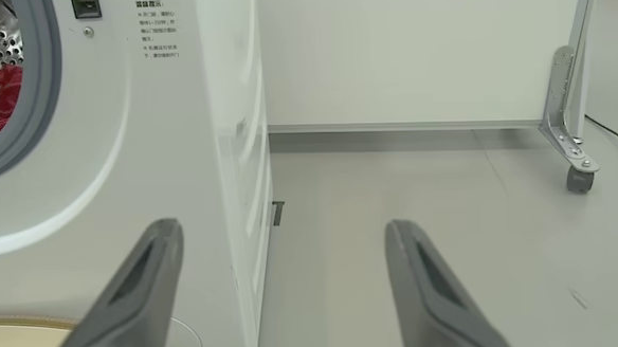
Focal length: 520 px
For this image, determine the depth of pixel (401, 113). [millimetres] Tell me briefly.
Estimated at 1038 millimeters.
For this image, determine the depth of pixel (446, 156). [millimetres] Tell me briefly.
1098 millimeters, roughly.
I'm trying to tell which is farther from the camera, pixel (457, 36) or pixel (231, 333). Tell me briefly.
Pixel (457, 36) is the farther one.
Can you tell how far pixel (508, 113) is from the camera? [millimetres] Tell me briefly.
I'd say 1042 millimeters.
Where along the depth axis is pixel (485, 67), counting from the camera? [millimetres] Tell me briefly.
That's 1001 millimeters.
